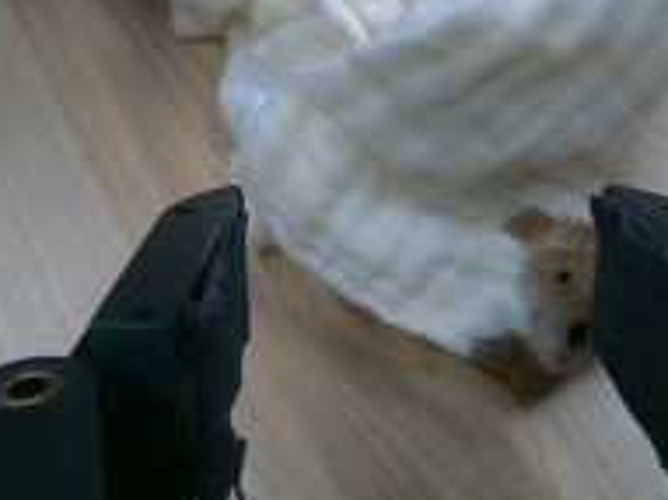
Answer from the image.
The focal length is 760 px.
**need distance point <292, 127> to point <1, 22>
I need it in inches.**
Around 4.3 in.

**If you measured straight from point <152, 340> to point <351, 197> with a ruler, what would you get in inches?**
Around 2.7 in.

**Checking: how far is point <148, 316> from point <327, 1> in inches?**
Straight line: 3.1 in.

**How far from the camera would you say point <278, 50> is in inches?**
Close to 5.3 in.

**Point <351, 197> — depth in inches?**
Roughly 5.2 in from the viewpoint.

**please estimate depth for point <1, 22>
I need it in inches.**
Roughly 7.7 in.

